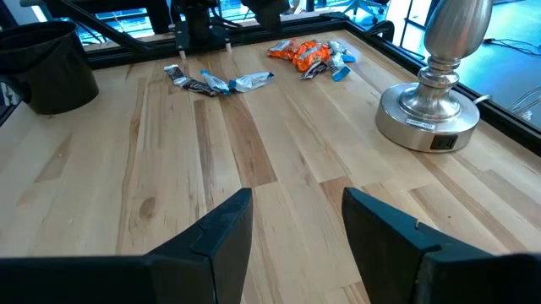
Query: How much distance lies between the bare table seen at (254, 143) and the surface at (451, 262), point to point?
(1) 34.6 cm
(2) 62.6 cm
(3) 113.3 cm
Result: (1)
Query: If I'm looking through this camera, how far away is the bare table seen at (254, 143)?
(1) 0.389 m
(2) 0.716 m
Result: (1)
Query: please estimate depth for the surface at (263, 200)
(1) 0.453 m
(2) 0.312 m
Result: (2)
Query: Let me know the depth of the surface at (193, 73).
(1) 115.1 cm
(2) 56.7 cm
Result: (2)
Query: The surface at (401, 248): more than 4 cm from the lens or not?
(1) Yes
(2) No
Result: (1)
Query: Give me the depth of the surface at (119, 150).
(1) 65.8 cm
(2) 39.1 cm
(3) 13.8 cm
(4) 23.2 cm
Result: (2)
